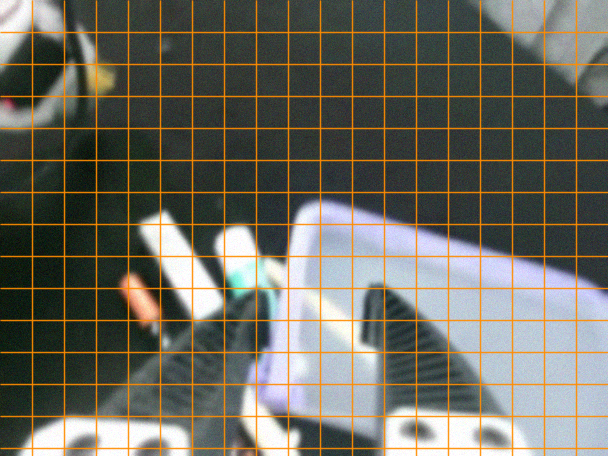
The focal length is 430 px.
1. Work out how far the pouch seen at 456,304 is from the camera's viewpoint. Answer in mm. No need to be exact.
~268 millimeters.
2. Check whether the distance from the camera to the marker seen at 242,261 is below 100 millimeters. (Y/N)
N.
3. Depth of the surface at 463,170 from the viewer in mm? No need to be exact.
~320 millimeters.
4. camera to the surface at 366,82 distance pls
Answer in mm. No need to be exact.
~338 millimeters.
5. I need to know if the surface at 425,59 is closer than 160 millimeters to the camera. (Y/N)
N.
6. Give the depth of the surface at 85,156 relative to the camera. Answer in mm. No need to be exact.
~258 millimeters.
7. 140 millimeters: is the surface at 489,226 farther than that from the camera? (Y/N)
Y.
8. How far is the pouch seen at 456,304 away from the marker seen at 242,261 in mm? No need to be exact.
~136 millimeters.
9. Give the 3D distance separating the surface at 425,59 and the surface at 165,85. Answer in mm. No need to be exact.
~216 millimeters.
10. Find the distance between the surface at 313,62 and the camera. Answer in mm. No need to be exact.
~335 millimeters.
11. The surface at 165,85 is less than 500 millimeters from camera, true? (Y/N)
Y.
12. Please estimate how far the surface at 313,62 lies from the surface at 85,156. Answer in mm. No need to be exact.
~179 millimeters.
